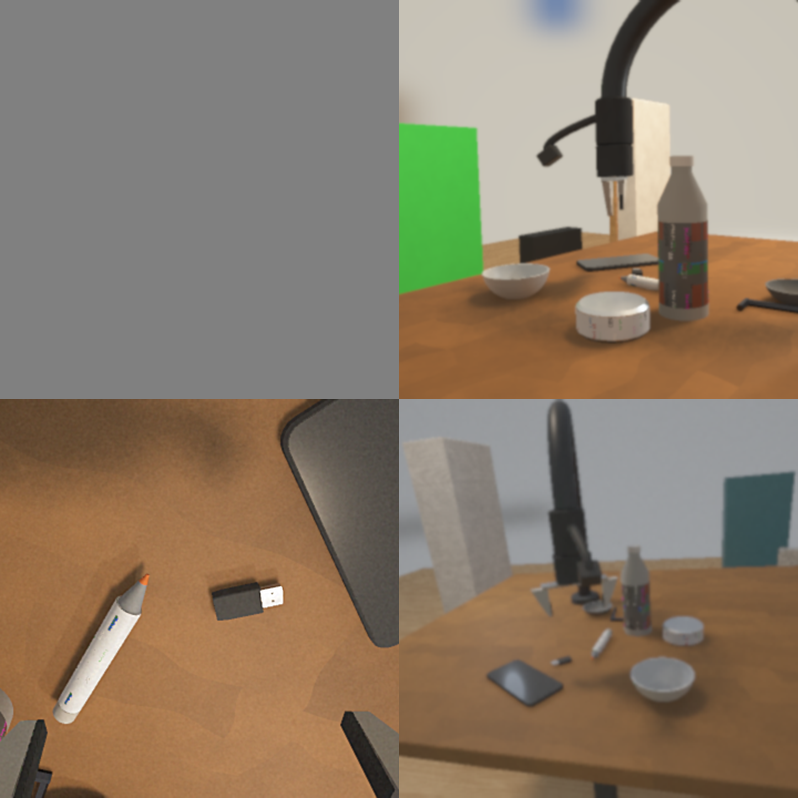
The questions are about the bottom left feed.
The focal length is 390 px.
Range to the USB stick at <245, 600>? 23.1 cm.
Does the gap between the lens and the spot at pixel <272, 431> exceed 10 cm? Yep.
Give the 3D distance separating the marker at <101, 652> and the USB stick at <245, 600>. 9.0 cm.
